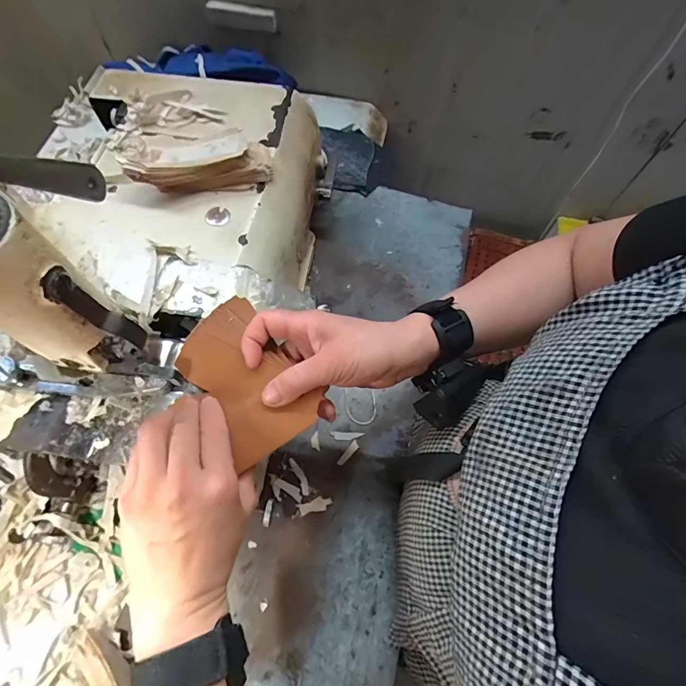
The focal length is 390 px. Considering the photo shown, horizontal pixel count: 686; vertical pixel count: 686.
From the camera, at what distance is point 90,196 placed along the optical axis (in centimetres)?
24.2

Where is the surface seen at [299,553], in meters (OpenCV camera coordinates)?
(-0.043, 0.207, 0.387)

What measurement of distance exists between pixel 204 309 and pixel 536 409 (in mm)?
269

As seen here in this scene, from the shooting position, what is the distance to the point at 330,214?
0.57 metres

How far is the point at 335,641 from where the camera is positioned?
1.182 ft

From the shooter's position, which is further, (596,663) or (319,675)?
(319,675)

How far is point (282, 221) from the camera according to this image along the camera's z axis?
1.401 ft

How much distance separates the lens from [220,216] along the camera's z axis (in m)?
0.39

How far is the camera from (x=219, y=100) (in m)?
0.46

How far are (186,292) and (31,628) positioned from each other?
1.078 ft

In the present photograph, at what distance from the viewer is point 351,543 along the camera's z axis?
0.40 metres

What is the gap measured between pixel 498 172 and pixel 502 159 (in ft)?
0.10

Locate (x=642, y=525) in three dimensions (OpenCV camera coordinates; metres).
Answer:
(0.124, 0.076, 0.163)

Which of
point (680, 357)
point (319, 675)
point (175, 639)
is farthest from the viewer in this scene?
point (319, 675)

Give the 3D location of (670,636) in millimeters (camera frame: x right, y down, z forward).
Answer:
(120, 107, 144)

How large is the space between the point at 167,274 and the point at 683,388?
36.8cm

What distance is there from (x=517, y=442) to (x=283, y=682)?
0.31 m

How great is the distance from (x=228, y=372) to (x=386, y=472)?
0.21m

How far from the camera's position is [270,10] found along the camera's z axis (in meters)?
0.55

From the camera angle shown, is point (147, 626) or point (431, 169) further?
point (431, 169)

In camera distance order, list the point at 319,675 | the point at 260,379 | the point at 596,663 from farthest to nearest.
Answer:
the point at 319,675
the point at 260,379
the point at 596,663

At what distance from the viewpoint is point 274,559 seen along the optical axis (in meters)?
0.38

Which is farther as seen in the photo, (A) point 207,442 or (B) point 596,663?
(A) point 207,442
